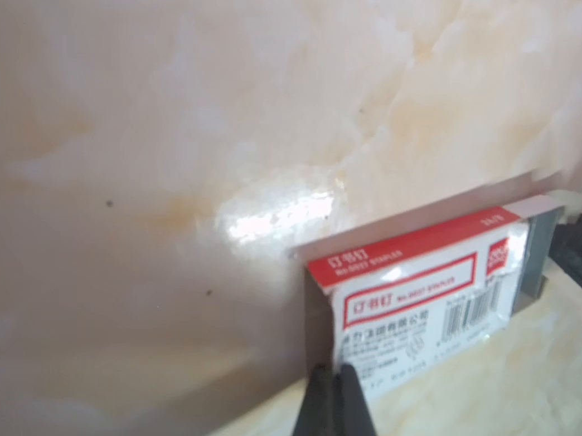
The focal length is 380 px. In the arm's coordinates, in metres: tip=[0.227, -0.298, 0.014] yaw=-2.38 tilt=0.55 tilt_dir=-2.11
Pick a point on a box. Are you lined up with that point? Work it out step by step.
Box: pixel (409, 297)
Going straight down, the gripper lands at: (311, 361)
Gap right in the picture ≈ 0.023 m
Gap up in the picture ≈ 0.018 m
Picture right, in the arm's axes = (cos(yaw), sin(yaw)) = (cos(-2.38), sin(-2.38)) = (-0.724, -0.690)
Picture up, in the arm's axes = (-sin(yaw), cos(yaw)) = (0.690, -0.724)
Move = gap right × picture right + gap up × picture up = 0.023 × (-0.724, -0.690) + 0.018 × (0.690, -0.724) = (-0.004, -0.029) m
Target = tip + move = (0.227, -0.298) + (-0.004, -0.029) = (0.223, -0.327) m
Length of the move = √((-0.004)² + (-0.029)²) = 0.029 m
Lined up (within 0.02 m)? 0.029 ≥ 0.02, so no
